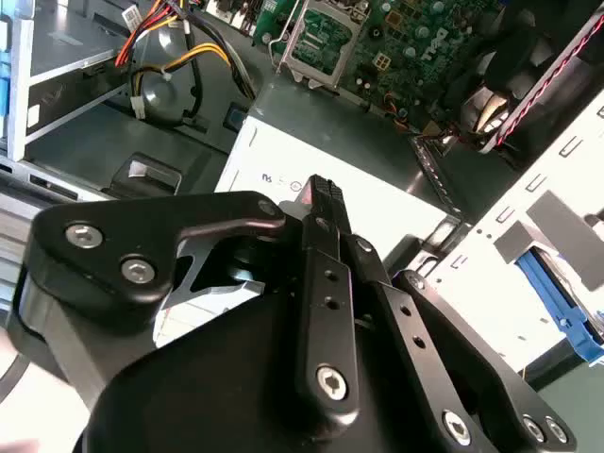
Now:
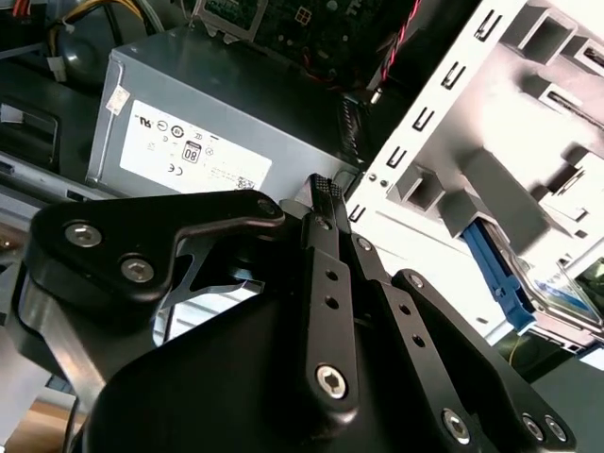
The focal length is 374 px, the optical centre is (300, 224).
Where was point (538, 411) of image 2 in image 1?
on the gripper
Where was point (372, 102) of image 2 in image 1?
[443, 142]
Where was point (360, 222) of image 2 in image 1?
[459, 268]
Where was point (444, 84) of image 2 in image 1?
[561, 153]
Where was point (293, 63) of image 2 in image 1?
[367, 104]
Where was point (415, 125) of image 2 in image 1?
[528, 188]
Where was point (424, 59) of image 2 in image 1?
[537, 128]
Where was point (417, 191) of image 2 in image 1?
hidden
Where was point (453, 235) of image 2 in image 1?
[507, 262]
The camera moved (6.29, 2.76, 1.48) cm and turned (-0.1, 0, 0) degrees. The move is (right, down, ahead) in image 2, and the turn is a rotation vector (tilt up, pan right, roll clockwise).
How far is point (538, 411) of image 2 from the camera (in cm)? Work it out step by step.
Same point in image 1: it moves with the camera, so can't triangulate
Estimated depth ~ 8.4 cm
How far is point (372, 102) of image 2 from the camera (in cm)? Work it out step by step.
Same point in image 1: (443, 142)
Lens distortion: small
Without the rotation = (443, 142) rotated by (0.1, 0, 0) degrees = (443, 141)
Parallax in x = 443 - 372 = 71 px
Pixels from centre = 443 - 300 = 143 px
Depth = (focal length * move right - pixels from centre * move ahead) / parallax = (374 * 6.29 - 143 * 1.48) / 71 = (2352.46 - 211.64) / 71 = 2140.82 / 71 = 30.2 cm
